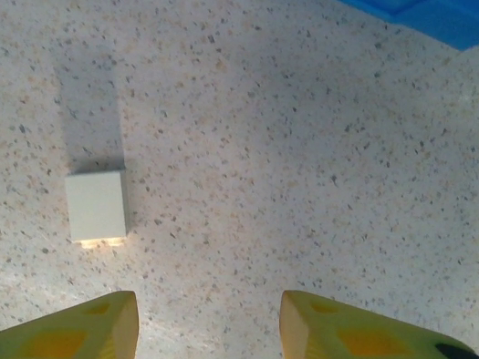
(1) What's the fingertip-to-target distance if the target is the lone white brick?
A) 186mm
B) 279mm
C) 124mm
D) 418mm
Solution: C)
